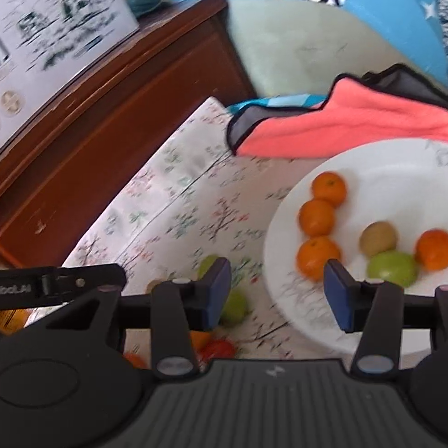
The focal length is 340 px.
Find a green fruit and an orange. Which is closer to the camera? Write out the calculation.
Green fruit: pixel (397, 267), depth: about 21.1 cm
Orange: pixel (315, 250), depth: about 24.0 cm
Depths: 21.1 < 24.0
Closer: green fruit
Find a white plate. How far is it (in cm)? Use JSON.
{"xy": [419, 185], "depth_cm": 27.9}
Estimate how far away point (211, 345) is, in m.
0.23
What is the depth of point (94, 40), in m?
0.39
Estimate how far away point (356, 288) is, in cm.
9.6
